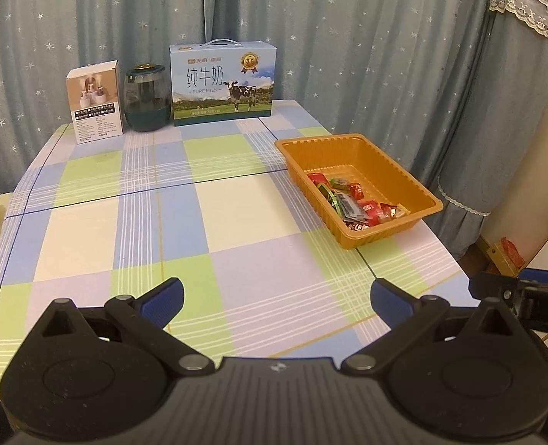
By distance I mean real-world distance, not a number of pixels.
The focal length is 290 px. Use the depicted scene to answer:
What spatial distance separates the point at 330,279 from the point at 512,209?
1533 millimetres

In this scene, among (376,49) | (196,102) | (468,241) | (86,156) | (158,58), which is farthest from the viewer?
(468,241)

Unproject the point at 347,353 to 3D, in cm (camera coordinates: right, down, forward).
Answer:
(8.7, 15.8, 30.9)

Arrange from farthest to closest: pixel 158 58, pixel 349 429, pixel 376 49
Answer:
1. pixel 376 49
2. pixel 158 58
3. pixel 349 429

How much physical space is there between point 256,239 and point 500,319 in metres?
0.380

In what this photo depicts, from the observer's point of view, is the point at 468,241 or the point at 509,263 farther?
the point at 468,241

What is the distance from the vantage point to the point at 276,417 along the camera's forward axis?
4.5 cm

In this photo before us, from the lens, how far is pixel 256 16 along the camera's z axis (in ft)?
2.363

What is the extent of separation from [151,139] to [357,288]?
0.568 metres

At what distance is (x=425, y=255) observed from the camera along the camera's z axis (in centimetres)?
43.2

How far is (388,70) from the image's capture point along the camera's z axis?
1037 mm

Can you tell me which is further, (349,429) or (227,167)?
(227,167)

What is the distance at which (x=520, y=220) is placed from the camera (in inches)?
46.09

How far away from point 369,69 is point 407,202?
820 mm

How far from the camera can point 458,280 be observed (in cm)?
39.5

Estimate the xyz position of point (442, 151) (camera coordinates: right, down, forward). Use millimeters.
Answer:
(931, -385, 1344)

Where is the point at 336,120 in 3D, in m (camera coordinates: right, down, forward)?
(0.253, -0.412, 1.082)

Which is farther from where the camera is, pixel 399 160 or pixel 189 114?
pixel 399 160

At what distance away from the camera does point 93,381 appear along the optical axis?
0.047 meters

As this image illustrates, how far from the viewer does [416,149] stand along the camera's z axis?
1.225 metres

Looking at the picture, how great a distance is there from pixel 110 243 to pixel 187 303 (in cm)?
16.8

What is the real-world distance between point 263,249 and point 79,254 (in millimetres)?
291

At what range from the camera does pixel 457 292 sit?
37.8 cm
